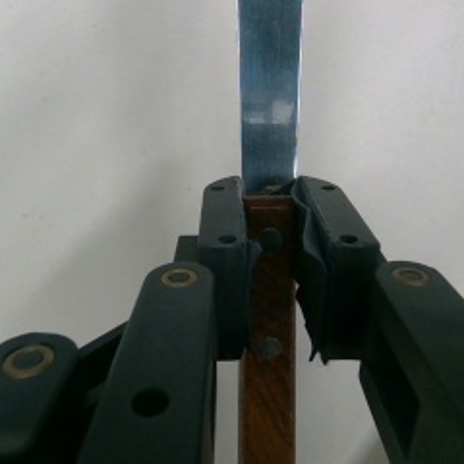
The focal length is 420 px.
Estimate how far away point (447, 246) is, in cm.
15.9
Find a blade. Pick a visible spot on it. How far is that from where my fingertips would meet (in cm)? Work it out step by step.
Where the fingertips would meet: pixel (277, 239), depth ≈ 11.2 cm
Blade: pixel (269, 111), depth ≈ 9.8 cm
Forward = object depth - fingertip depth = 9.8 - 11.2 = -1.4 cm
Right of the fingertips ≈ -0.3 cm
Down from the fingertips ≈ -3.0 cm
Distance = √(forward² + right² + down²) = √((-1.4)² + (-0.3)² + (-3.0)²) = 3.3 cm
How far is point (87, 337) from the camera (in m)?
0.136
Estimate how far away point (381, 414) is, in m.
0.073
